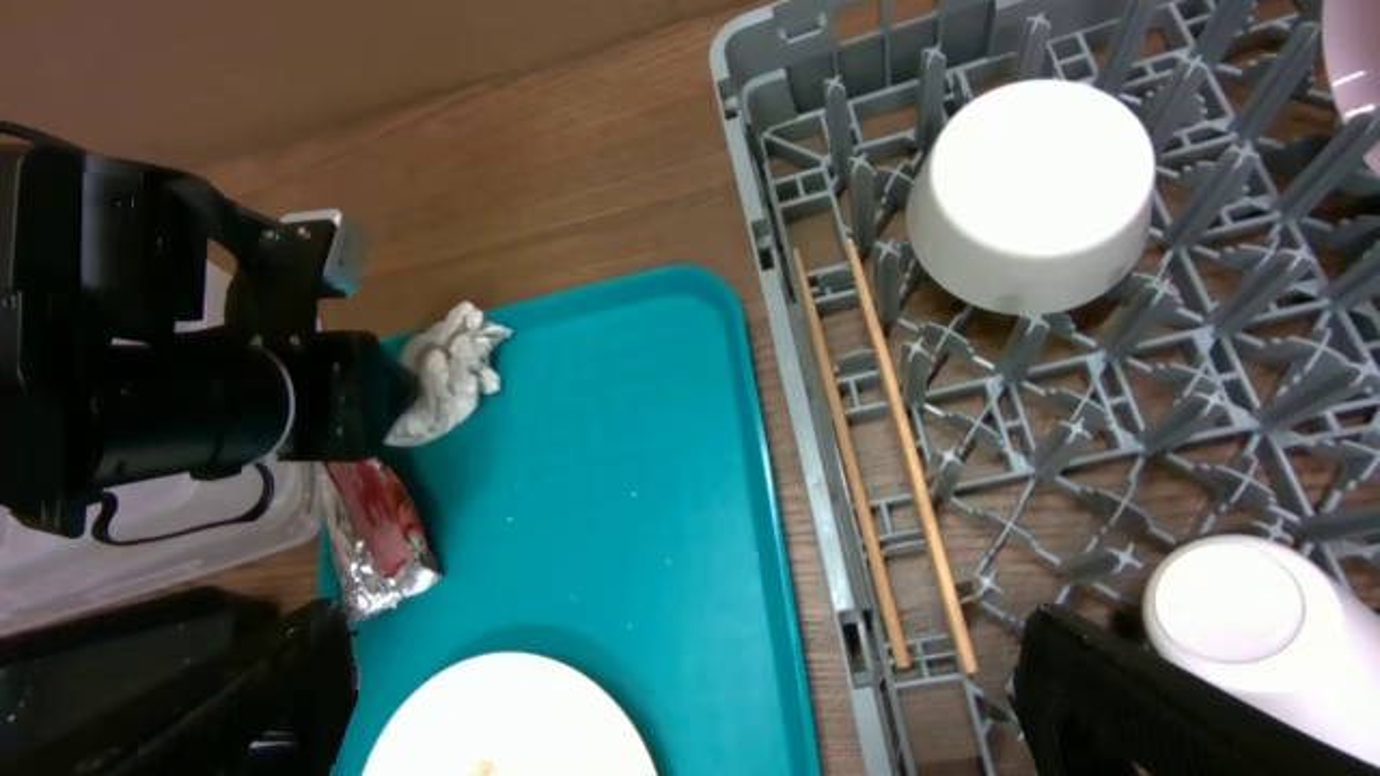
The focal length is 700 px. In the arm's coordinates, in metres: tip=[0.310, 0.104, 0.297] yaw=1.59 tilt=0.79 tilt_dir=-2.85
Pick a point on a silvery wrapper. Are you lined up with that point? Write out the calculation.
Silvery wrapper: at (376, 591)
Spot straight below the gripper: (829, 626)
Error right in the image ≈ -0.279 m
Error up in the image ≈ 0.016 m
Image right, in the arm's axes = (cos(yaw), sin(yaw)) = (cos(1.59), sin(1.59)) = (-0.019, 1.000)
Image up, in the arm's axes = (-sin(yaw), cos(yaw)) = (-1.000, -0.019)
Move = error right × image right + error up × image up = -0.279 × (-0.019, 1.000) + 0.016 × (-1.000, -0.019) = (-0.011, -0.279) m
Target = tip + move = (0.310, 0.104) + (-0.011, -0.279) = (0.299, -0.175) m
Distance to move = √((-0.011)² + (-0.279)²) = 0.279 m
Lined up (within 0.02 m)? 0.279 ≥ 0.02, so no
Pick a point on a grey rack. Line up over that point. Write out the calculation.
Grey rack: at (1143, 421)
Spot straight below the gripper: (829, 626)
Error right in the image ≈ 0.164 m
Error up in the image ≈ 0.101 m
Image right, in the arm's axes = (cos(yaw), sin(yaw)) = (cos(1.59), sin(1.59)) = (-0.019, 1.000)
Image up, in the arm's axes = (-sin(yaw), cos(yaw)) = (-1.000, -0.019)
Move = error right × image right + error up × image up = 0.164 × (-0.019, 1.000) + 0.101 × (-1.000, -0.019) = (-0.104, 0.162) m
Target = tip + move = (0.310, 0.104) + (-0.104, 0.162) = (0.206, 0.266) m
Distance to move = √((-0.104)² + 0.162²) = 0.193 m
Lined up to begin with (within 0.02 m)? 0.193 ≥ 0.02, so no
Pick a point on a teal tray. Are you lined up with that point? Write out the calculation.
Teal tray: at (596, 499)
Spot straight below the gripper: (829, 626)
Error right in the image ≈ -0.140 m
Error up in the image ≈ 0.074 m
Image right, in the arm's axes = (cos(yaw), sin(yaw)) = (cos(1.59), sin(1.59)) = (-0.019, 1.000)
Image up, in the arm's axes = (-sin(yaw), cos(yaw)) = (-1.000, -0.019)
Move = error right × image right + error up × image up = -0.140 × (-0.019, 1.000) + 0.074 × (-1.000, -0.019) = (-0.071, -0.141) m
Target = tip + move = (0.310, 0.104) + (-0.071, -0.141) = (0.239, -0.037) m
Distance to move = √((-0.071)² + (-0.141)²) = 0.158 m
Lined up (within 0.02 m)? 0.158 ≥ 0.02, so no
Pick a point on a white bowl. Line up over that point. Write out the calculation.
White bowl: at (1031, 192)
Spot straight below the gripper: (829, 626)
Error right in the image ≈ 0.109 m
Error up in the image ≈ 0.194 m
Image right, in the arm's axes = (cos(yaw), sin(yaw)) = (cos(1.59), sin(1.59)) = (-0.019, 1.000)
Image up, in the arm's axes = (-sin(yaw), cos(yaw)) = (-1.000, -0.019)
Move = error right × image right + error up × image up = 0.109 × (-0.019, 1.000) + 0.194 × (-1.000, -0.019) = (-0.196, 0.105) m
Target = tip + move = (0.310, 0.104) + (-0.196, 0.105) = (0.114, 0.209) m
Distance to move = √((-0.196)² + 0.105²) = 0.222 m
Lined up to begin with (within 0.02 m)? 0.222 ≥ 0.02, so no
